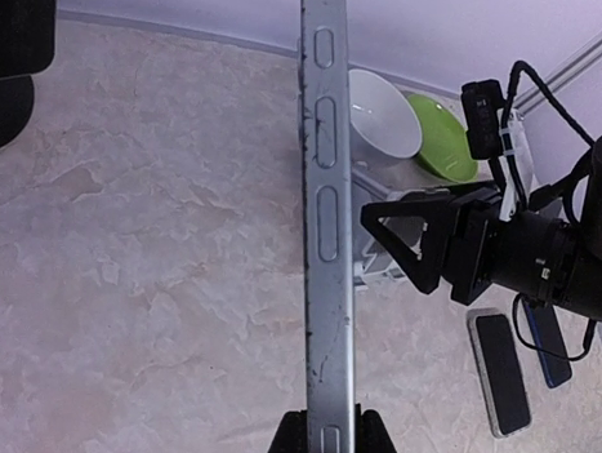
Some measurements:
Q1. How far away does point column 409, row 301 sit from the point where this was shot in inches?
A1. Looks like 18.5 inches.

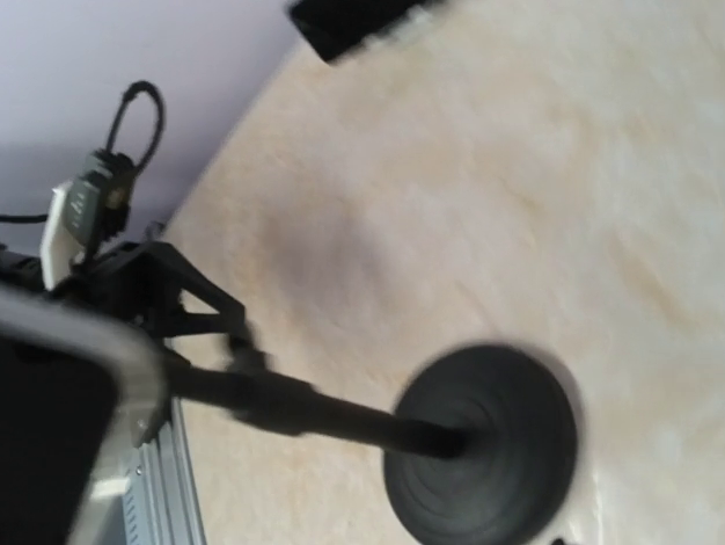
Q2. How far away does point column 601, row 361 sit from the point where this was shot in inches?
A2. Looks like 10.5 inches.

